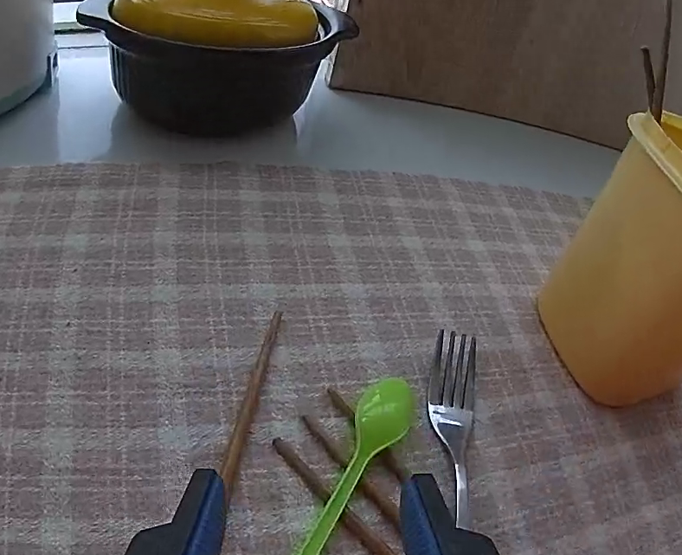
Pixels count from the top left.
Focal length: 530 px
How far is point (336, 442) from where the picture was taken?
20.9 centimeters
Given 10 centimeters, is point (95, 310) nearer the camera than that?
no
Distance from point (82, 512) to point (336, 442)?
10.3 centimeters
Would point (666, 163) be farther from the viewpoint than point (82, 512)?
yes
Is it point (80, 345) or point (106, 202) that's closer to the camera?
point (80, 345)
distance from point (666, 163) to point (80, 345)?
26.1 centimeters
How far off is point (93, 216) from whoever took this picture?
25.9 centimeters
